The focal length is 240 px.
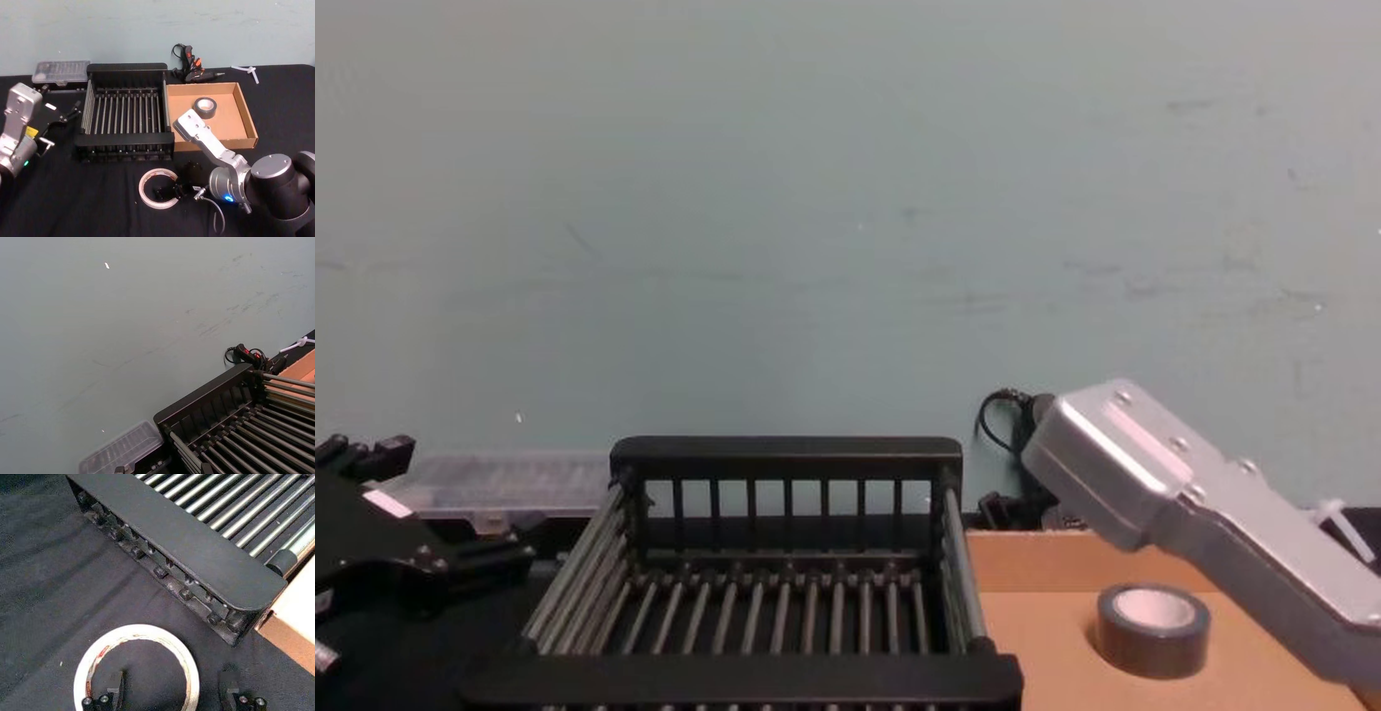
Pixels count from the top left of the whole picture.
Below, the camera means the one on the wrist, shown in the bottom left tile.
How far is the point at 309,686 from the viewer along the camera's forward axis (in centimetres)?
17.0

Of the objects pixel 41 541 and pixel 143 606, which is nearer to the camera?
pixel 143 606

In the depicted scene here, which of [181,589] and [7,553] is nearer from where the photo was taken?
[181,589]

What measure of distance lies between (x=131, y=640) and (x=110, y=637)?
0.061ft

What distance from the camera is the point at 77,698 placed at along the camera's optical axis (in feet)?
0.566

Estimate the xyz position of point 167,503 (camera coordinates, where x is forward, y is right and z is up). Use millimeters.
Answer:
(153, 6, 55)

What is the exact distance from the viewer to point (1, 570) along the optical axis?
0.824 feet

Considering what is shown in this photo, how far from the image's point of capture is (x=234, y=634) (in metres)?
0.186

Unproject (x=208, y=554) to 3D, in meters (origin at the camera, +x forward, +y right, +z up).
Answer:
(0.130, 0.028, 0.020)

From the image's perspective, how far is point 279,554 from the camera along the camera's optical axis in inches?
5.36

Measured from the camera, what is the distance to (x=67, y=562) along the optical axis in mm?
250

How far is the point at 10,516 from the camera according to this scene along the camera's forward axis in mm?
292

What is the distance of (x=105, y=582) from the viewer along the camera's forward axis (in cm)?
23.3

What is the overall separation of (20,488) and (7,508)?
0.036 m

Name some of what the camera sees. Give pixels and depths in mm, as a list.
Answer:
- white tape (137, 672): 187 mm

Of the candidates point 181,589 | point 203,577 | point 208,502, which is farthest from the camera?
point 208,502

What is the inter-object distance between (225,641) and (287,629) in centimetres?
4.9

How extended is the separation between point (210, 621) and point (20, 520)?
247mm
